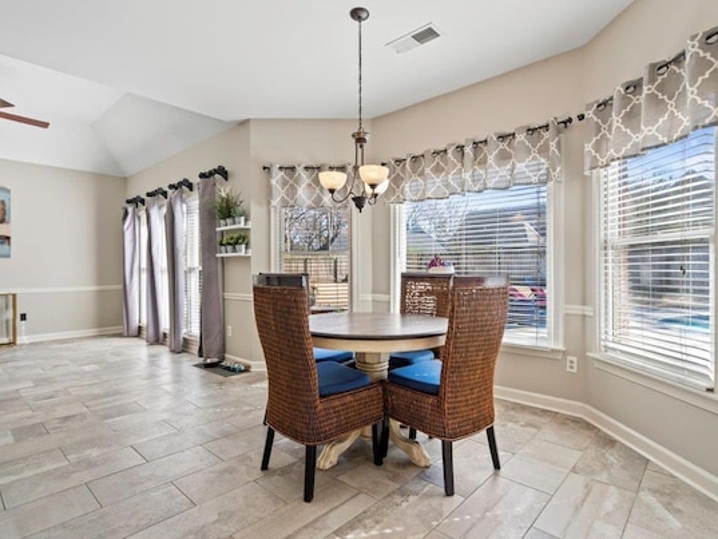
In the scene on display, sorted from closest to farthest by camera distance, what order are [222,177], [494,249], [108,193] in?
[494,249], [222,177], [108,193]

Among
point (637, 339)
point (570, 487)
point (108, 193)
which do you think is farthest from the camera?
point (108, 193)

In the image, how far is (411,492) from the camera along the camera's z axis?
2.00 metres

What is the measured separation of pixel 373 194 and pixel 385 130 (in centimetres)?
176

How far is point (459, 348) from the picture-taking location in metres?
1.93

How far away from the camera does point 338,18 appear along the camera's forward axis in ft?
8.64

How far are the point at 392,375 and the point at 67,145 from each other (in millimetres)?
6517

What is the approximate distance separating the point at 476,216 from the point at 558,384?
1.55 meters

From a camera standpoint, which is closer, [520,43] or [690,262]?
[690,262]

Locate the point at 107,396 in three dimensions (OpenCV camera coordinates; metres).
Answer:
(-2.26, 1.14, 3.59)

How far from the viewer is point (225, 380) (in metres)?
4.07

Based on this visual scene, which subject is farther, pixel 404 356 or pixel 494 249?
pixel 494 249

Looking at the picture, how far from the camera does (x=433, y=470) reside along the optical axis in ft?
7.29

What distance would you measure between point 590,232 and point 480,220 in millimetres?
922

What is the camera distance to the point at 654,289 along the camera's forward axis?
234 centimetres

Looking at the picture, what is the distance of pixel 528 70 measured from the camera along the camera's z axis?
3.16 m

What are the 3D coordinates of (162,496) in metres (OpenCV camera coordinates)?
(-0.99, 1.15, 2.01)

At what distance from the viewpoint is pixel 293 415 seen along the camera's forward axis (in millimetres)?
2013

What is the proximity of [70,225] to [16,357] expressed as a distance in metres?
2.30

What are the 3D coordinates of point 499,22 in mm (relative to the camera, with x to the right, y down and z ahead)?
(949, -1669, 2631)

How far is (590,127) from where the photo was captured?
262cm

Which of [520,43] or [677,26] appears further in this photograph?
[520,43]

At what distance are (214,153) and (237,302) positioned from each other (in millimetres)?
1925
